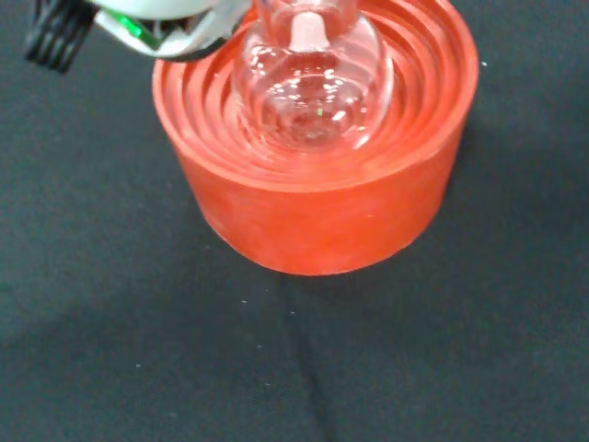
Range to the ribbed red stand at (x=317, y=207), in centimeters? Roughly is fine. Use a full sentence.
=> In this image, the depth of the ribbed red stand at (x=317, y=207) is roughly 15 centimeters.
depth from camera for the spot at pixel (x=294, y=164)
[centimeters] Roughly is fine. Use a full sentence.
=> Measured from the camera, the spot at pixel (x=294, y=164) is 16 centimeters away.
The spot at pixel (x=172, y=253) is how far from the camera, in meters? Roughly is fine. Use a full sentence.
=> Seen from the camera, the spot at pixel (x=172, y=253) lies at a depth of 0.19 meters.
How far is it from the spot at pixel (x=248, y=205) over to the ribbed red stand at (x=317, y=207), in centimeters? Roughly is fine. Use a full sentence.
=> The straight-line distance between the spot at pixel (x=248, y=205) and the ribbed red stand at (x=317, y=207) is 2 centimeters.
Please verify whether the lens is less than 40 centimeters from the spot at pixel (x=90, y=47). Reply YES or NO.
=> YES
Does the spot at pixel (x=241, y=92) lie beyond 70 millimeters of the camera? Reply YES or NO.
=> YES
